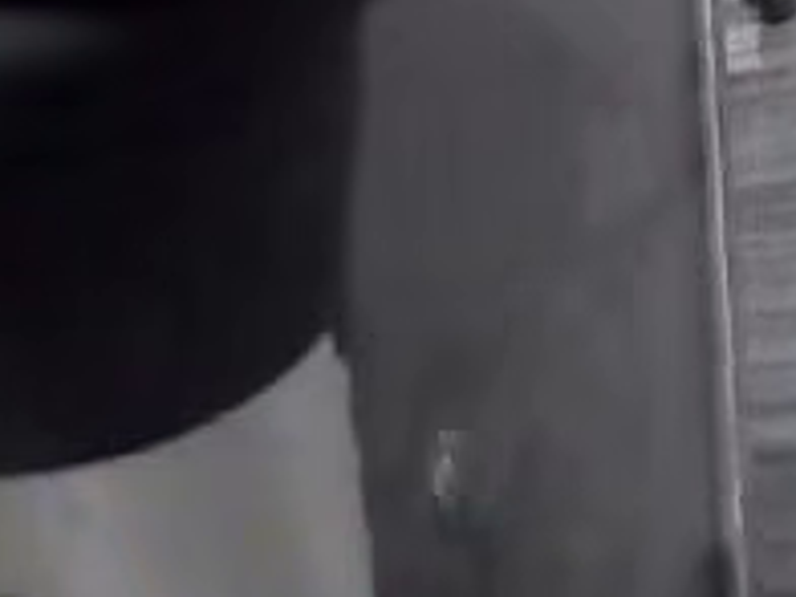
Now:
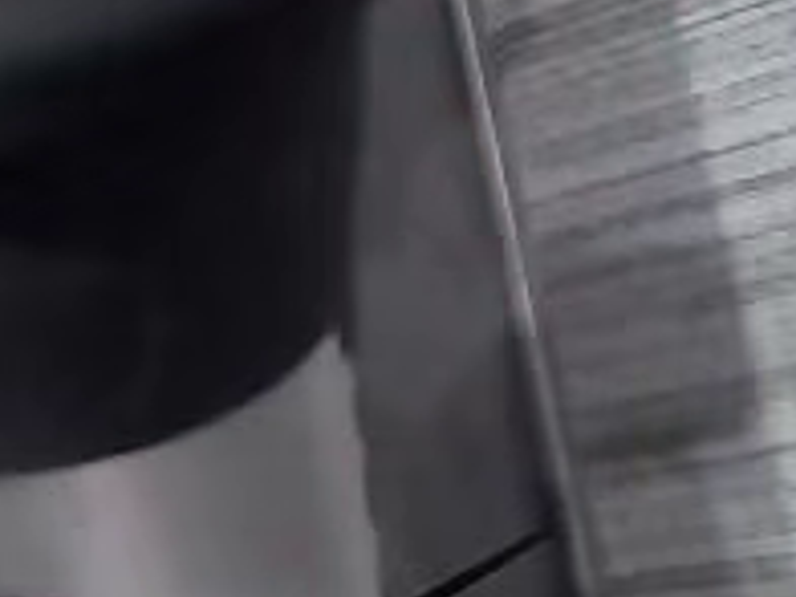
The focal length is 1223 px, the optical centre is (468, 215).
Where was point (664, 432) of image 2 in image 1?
out of view
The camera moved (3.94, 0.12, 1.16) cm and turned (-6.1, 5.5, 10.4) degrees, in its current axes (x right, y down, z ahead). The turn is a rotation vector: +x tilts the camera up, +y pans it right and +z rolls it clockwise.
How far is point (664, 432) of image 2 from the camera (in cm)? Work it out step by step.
Same point in image 1: out of view, so can't triangulate
Depth by eye ≈ 62.1 cm
